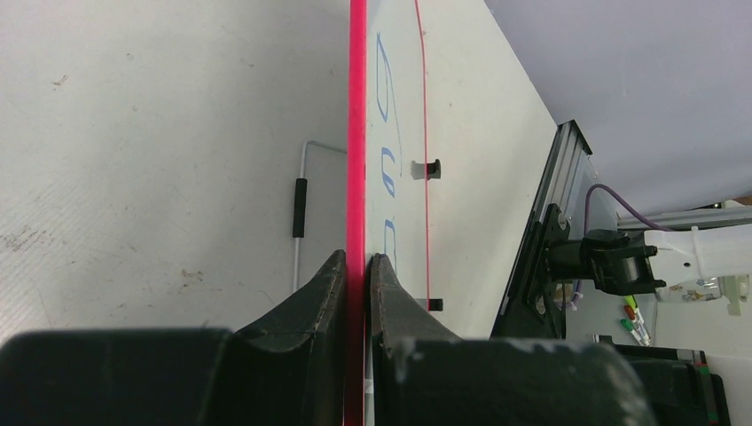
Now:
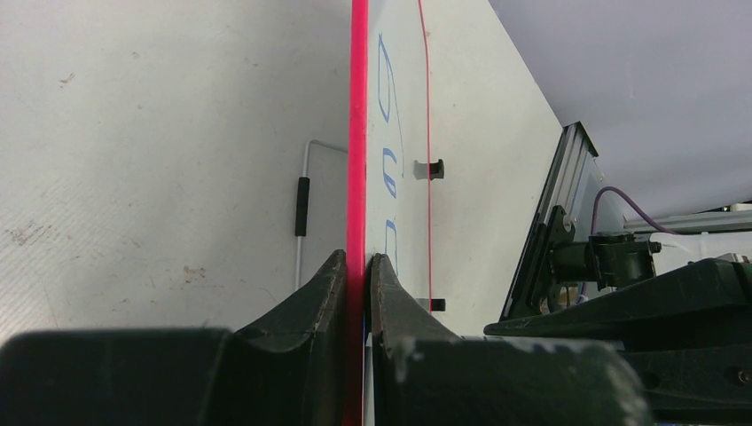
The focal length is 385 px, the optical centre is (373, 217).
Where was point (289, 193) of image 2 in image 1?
[286, 194]
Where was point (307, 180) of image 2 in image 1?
[304, 181]
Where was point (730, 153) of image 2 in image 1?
[722, 151]
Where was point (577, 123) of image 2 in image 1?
[571, 122]
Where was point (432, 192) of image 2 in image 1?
[429, 191]
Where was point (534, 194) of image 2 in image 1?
[530, 193]
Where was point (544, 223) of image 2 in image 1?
[540, 221]
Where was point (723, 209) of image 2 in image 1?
[714, 205]
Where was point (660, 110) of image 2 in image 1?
[654, 108]
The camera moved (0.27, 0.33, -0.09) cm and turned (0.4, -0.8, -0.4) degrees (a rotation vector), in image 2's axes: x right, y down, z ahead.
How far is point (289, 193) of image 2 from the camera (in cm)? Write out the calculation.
Match in image 1: (286, 194)
Lens distortion: small
Without the rotation = (286, 194) rotated by (-0.4, 0.8, 0.4) degrees = (292, 196)
Parallax in x = 292 - 289 = 3 px, too small to triangulate
Estimated depth ≈ 34.2 cm
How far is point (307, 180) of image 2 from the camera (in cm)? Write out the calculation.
Match in image 1: (304, 181)
Lens distortion: small
Without the rotation = (304, 181) rotated by (-0.4, 0.8, 0.4) degrees = (310, 183)
Parallax in x = 310 - 307 = 3 px, too small to triangulate
Estimated depth ≈ 35.3 cm
